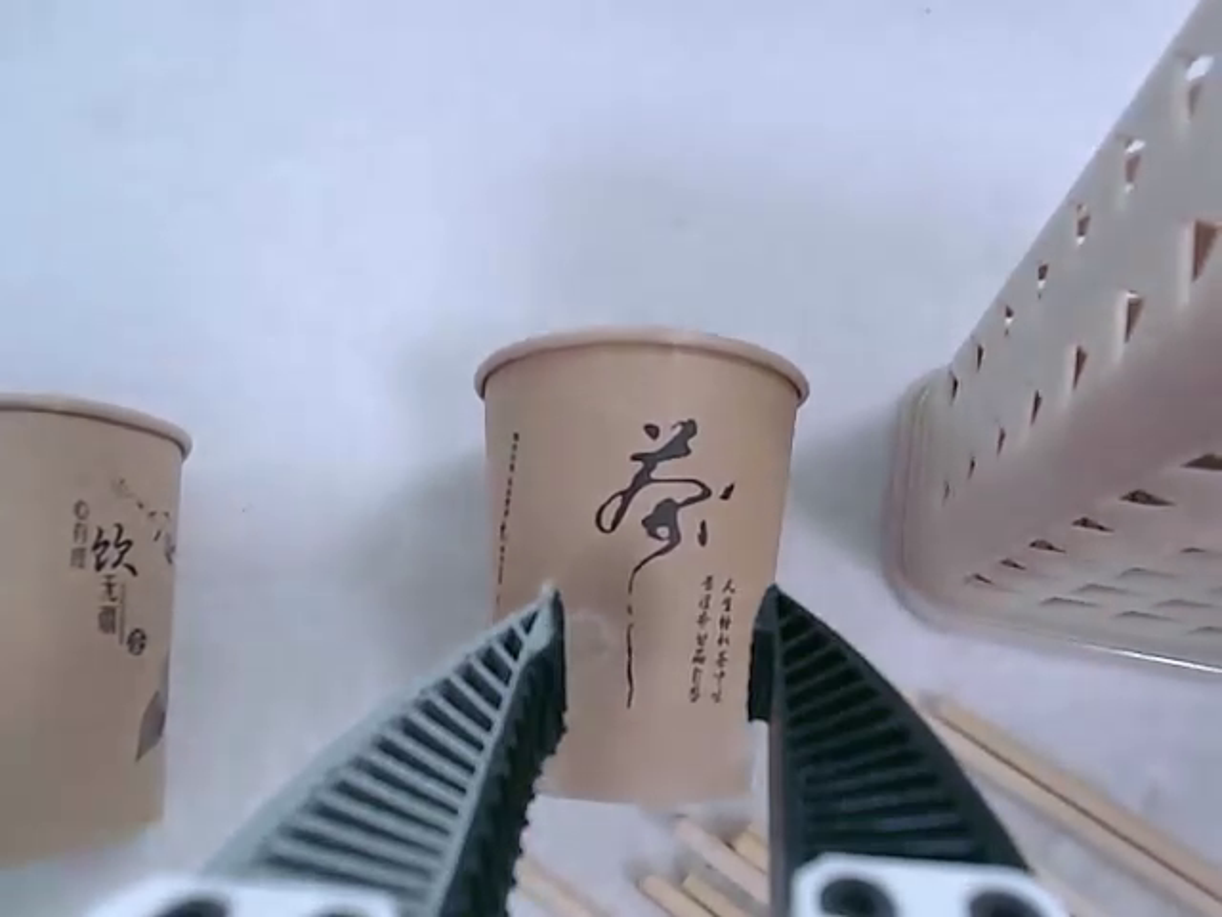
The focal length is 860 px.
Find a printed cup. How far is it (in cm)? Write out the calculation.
Position in the image: (640, 554)
Opposite edges: (641, 333), (641, 803)
Span in the image = 803 - 333 = 470 px
True span ≈ 8.2 cm
Depth = focal length × true span / span in the image = 860 × 8.2 / 470 = 15.0 cm
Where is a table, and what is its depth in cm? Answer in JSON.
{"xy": [573, 172], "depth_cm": 26.4}
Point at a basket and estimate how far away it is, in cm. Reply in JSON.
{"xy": [1070, 459], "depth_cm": 13.5}
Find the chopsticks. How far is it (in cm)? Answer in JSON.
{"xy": [1030, 763], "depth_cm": 20.3}
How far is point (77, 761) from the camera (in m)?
0.168
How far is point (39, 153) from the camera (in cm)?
27.5
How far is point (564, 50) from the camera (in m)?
0.279
